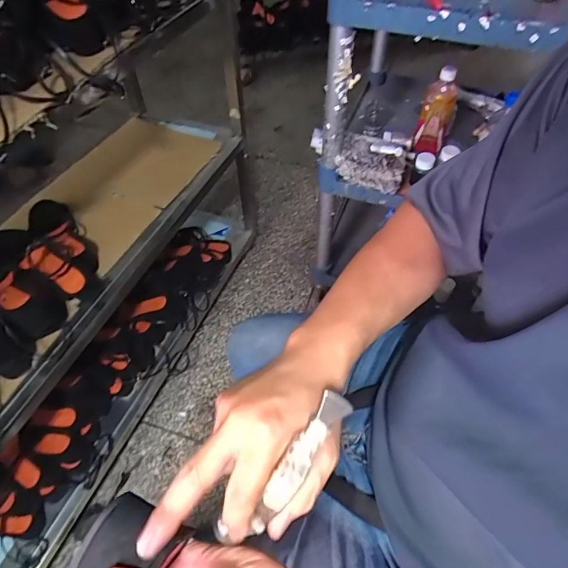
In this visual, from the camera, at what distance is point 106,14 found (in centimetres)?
55.2

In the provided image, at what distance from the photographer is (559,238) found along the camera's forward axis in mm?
256

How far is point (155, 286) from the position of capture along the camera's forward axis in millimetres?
1013

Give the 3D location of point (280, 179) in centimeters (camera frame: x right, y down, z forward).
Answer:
(-1.3, -42.8, 165.2)

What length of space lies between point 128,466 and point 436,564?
0.89m

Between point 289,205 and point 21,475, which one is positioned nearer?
point 21,475

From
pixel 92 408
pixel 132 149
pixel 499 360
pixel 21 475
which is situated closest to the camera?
pixel 499 360

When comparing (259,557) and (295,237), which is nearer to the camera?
(259,557)

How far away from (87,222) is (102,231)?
0.112 ft

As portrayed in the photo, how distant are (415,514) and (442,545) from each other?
0.03 meters

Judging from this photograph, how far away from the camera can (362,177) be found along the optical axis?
33.20 inches

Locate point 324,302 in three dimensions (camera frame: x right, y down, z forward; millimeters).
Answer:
(38, 18, 382)

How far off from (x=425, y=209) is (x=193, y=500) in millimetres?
322

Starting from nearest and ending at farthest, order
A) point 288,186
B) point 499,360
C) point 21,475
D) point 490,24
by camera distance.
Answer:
point 499,360 → point 490,24 → point 21,475 → point 288,186

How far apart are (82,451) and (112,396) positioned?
0.430ft

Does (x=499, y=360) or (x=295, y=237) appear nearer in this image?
(x=499, y=360)

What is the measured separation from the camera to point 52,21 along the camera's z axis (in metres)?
0.53

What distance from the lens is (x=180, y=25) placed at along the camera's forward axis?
69.9cm

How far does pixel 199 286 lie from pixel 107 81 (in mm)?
644

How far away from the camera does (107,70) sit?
1.902ft

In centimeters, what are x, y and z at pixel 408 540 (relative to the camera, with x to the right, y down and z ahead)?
(11.1, 23.0, 36.1)

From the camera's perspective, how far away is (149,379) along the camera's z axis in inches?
39.79

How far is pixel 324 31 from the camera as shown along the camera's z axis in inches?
85.31
